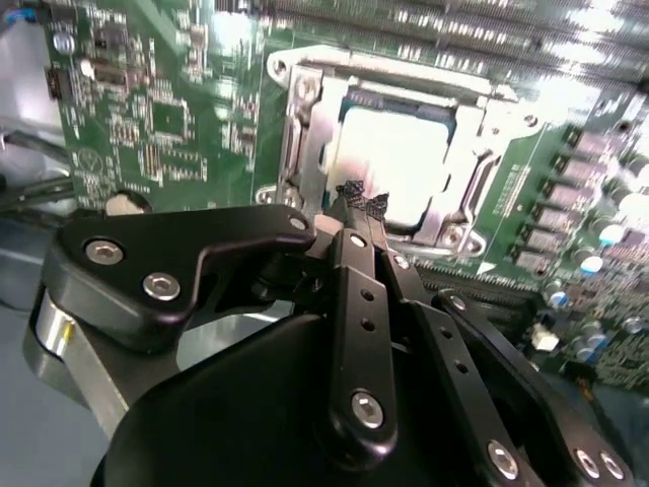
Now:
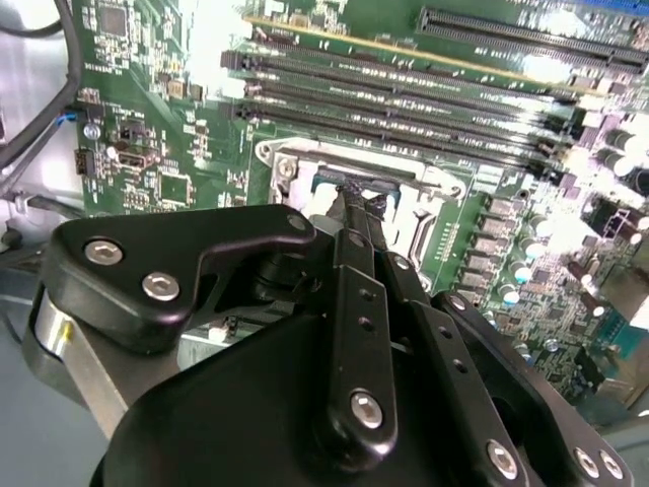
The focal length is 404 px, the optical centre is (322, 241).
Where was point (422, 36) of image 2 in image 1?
out of view
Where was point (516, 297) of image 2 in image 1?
[598, 263]
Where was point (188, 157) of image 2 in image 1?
[183, 77]
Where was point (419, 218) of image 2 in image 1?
[478, 158]
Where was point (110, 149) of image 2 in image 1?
[84, 64]
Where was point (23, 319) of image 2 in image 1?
[5, 273]
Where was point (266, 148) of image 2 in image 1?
[281, 63]
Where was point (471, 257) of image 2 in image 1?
[542, 210]
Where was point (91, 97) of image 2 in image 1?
out of view
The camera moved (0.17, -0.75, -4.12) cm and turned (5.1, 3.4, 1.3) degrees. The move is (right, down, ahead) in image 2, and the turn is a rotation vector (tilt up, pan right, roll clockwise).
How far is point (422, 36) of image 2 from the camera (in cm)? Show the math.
Same point in image 1: out of view, so can't triangulate
Depth by eye ≈ 16.6 cm
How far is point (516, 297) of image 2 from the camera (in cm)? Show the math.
Same point in image 1: (598, 263)
Lens distortion: small
Without the rotation = (598, 263) rotated by (-5.1, -3.4, -1.3) degrees = (567, 292)
Disparity in x = 567 - 516 = 51 px
Pixels from centre = 567 - 322 = 245 px
Depth = (focal length × move right - pixels from centre × move ahead) / disparity = (404 × 0.17 - 245 × (-4.12)) / 51 = (68.68 - (-1009.4)) / 51 = 1078.08 / 51 = 21.1 cm
